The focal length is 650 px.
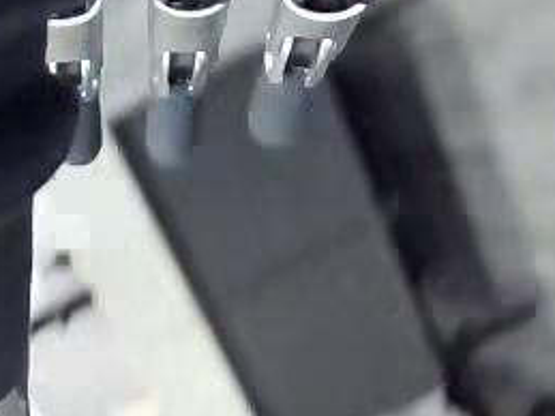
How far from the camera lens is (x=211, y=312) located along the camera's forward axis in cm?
103.8

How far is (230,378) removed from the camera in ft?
3.52

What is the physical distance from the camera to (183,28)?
0.13 meters

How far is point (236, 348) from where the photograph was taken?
105.5cm

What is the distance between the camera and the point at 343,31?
0.472 feet

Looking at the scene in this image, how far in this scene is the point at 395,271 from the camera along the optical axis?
3.588 feet

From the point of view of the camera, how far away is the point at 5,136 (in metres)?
0.04

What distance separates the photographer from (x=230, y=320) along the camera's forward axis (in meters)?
1.05

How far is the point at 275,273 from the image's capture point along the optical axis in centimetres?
106.1
